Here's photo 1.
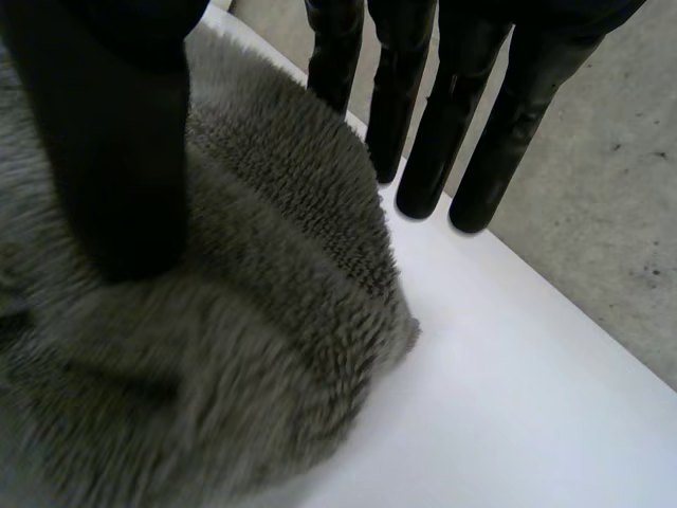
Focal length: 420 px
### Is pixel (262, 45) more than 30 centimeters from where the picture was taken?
Yep

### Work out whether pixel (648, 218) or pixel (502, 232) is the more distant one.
pixel (502, 232)

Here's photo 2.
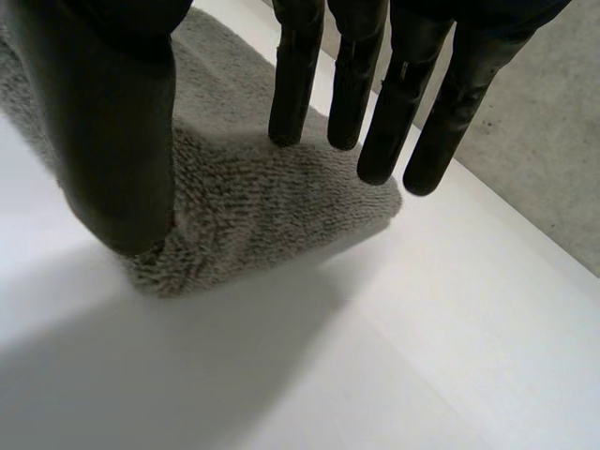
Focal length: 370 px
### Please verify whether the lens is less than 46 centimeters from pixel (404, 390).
Yep

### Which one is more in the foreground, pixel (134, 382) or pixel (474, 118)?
pixel (134, 382)

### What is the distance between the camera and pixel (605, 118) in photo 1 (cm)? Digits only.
43.7

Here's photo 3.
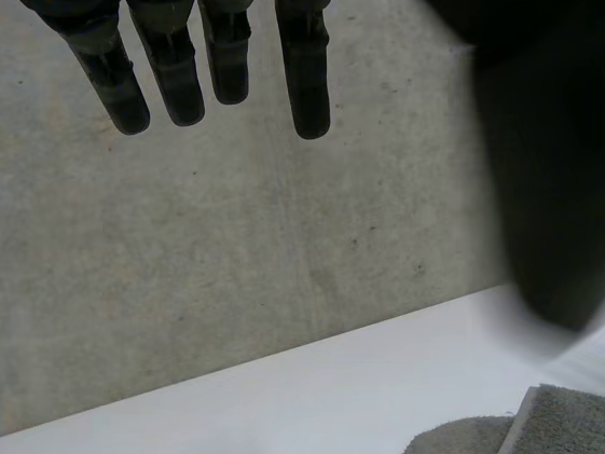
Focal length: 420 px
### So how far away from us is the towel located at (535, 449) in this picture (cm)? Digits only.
30.1

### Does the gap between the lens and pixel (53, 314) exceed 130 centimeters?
Nope

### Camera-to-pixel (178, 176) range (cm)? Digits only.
64.5

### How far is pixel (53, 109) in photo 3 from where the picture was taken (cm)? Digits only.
59.3

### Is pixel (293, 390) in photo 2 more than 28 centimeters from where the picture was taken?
Nope

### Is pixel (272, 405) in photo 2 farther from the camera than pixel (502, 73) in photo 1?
Nope

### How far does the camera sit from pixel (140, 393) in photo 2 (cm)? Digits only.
12.6

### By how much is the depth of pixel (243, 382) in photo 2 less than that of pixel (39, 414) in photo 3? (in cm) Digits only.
48.0

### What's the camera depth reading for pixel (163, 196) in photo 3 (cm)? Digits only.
64.3

